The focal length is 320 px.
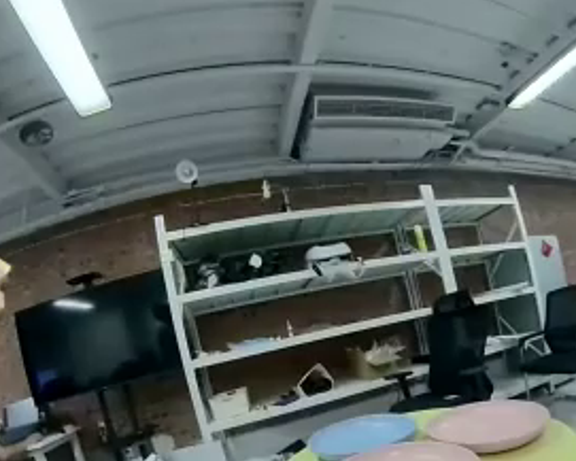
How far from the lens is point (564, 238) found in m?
3.499

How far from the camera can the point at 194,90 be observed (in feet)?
7.970

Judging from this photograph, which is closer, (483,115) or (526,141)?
(483,115)

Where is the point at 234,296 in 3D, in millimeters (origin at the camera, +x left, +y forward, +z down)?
(381, 2259, 448)

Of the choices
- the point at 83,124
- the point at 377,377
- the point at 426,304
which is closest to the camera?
the point at 377,377

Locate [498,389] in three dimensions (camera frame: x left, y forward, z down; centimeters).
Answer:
(-177.9, 209.4, 122.4)

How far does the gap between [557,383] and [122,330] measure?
12.409 ft

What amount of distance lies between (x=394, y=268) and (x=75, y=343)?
2.495 metres

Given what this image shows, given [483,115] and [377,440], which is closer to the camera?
[377,440]

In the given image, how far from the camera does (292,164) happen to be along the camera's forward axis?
3.056 metres

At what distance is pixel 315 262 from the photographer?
2204 millimetres

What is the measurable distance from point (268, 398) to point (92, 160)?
2.528 m

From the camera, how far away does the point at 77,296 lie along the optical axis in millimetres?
2114

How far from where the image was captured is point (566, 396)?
184.8 centimetres

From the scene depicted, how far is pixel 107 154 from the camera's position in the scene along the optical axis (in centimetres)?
275.1

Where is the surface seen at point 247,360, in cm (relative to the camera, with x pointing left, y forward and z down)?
(35.5, 248.0, 102.9)

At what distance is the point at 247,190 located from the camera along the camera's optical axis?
3.071 m

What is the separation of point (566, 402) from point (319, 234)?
2536mm

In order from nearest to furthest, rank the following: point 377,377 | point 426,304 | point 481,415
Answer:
1. point 481,415
2. point 377,377
3. point 426,304

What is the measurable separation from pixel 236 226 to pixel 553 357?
8.228 feet

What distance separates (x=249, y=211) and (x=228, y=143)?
67.5 cm

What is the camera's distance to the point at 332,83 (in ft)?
8.820
